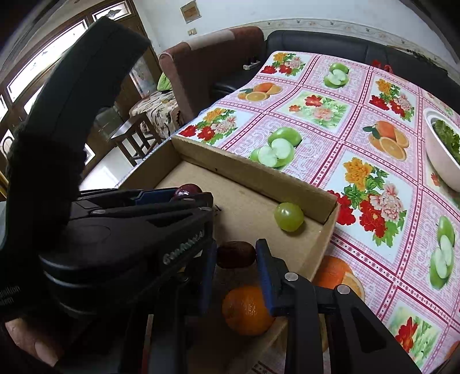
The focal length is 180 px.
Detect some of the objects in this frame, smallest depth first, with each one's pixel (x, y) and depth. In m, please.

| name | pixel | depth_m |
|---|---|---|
| orange tangerine | [244, 310] | 0.090 |
| green grape | [289, 217] | 0.135 |
| orange tangerine | [375, 142] | 0.174 |
| cardboard box | [247, 192] | 0.175 |
| orange tangerine | [254, 96] | 0.291 |
| orange tangerine | [264, 87] | 0.307 |
| brown armchair | [192, 67] | 0.924 |
| wooden stool | [126, 131] | 1.281 |

